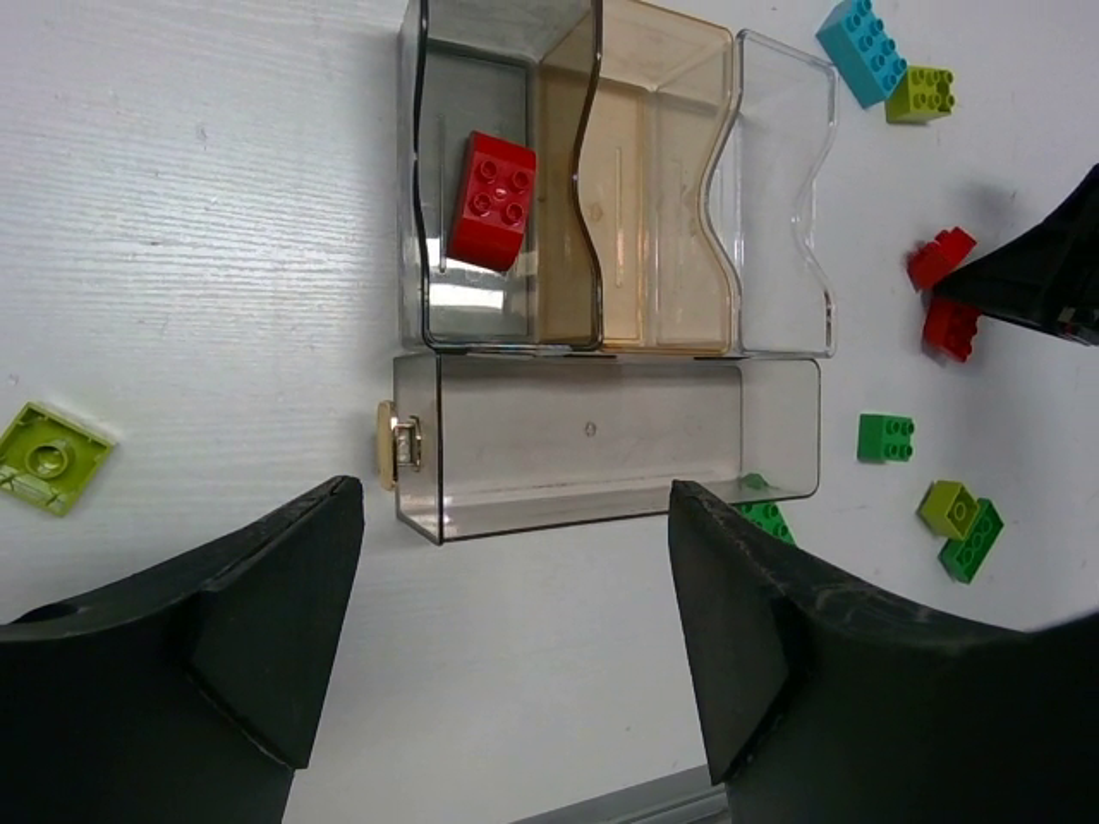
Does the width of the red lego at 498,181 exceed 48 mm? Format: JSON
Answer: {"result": false}
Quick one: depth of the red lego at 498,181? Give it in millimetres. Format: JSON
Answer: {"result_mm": 321}
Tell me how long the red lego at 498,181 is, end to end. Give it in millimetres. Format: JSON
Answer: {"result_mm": 60}
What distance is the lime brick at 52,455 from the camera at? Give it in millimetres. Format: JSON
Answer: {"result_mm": 259}
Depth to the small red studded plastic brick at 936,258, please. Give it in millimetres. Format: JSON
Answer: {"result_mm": 481}
